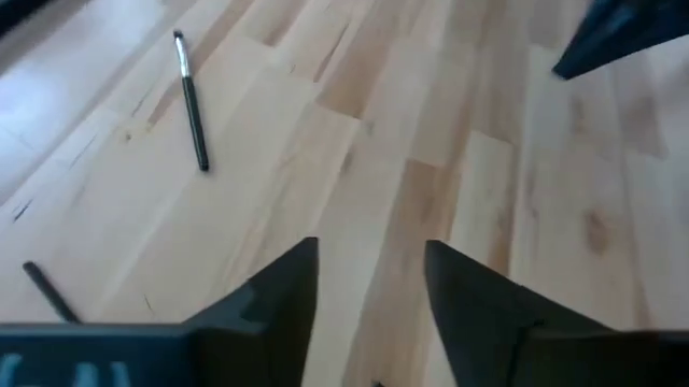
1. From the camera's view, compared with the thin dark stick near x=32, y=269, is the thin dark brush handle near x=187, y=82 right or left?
right
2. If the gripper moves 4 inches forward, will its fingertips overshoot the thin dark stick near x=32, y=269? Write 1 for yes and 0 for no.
1
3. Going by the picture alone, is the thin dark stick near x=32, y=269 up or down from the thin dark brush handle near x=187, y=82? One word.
down
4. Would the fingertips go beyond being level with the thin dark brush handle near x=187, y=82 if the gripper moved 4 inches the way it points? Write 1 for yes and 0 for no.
0
